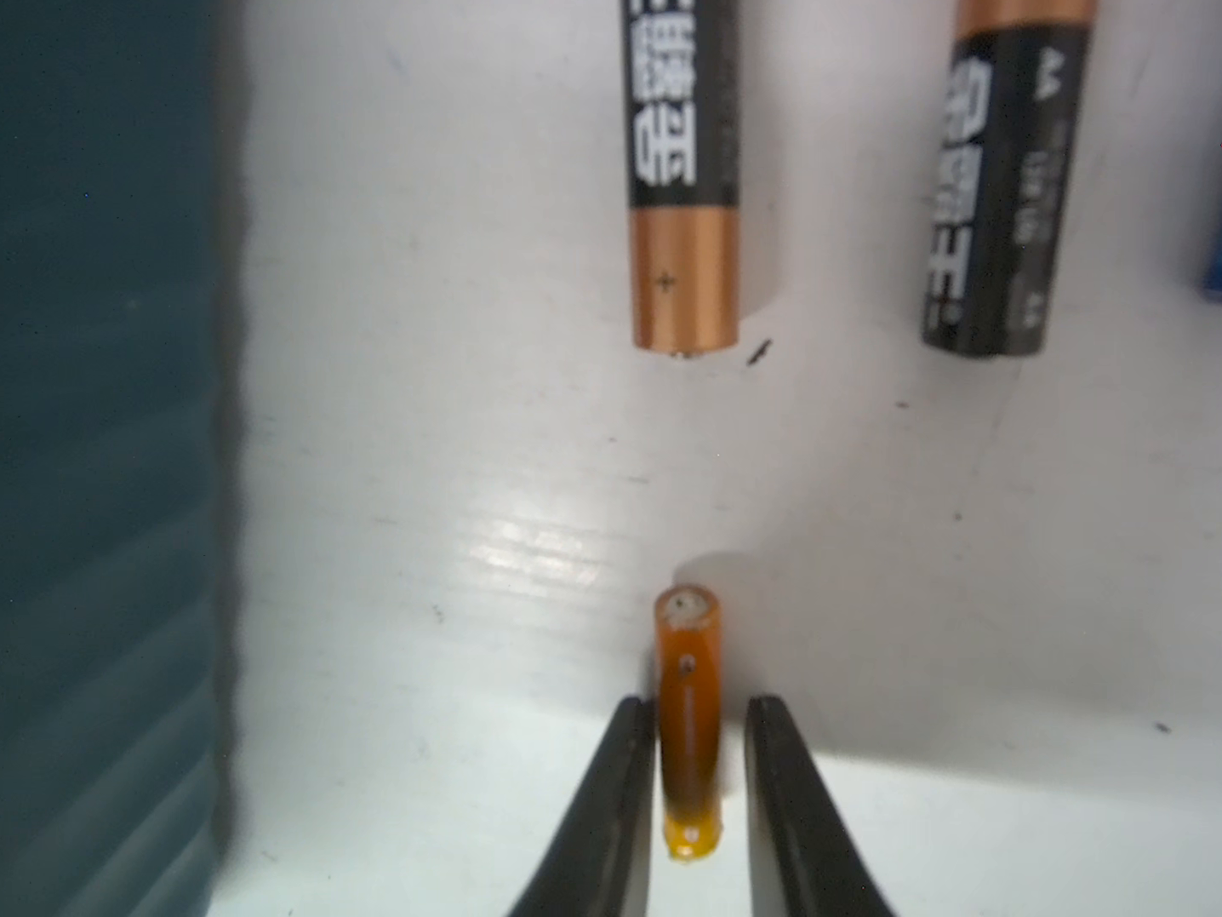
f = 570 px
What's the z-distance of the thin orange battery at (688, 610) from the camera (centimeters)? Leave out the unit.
9.0

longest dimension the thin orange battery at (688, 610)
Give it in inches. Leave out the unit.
1.8

